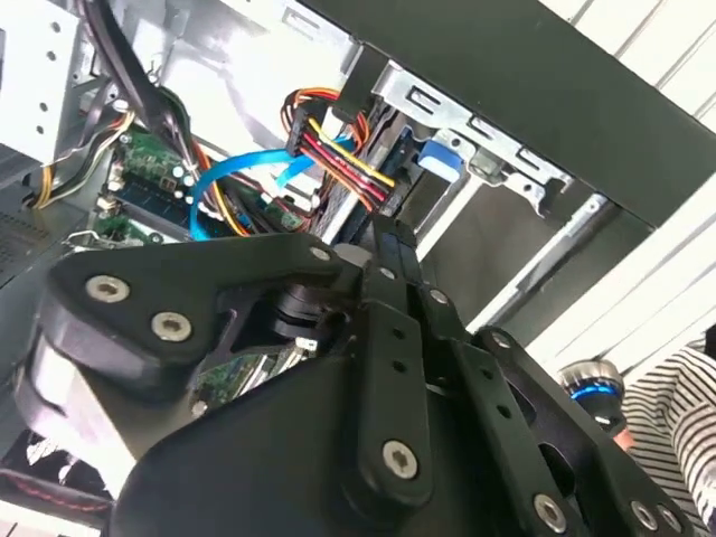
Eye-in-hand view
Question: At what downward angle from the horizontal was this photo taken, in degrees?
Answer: 58

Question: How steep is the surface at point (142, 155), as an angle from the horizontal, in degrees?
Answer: 1

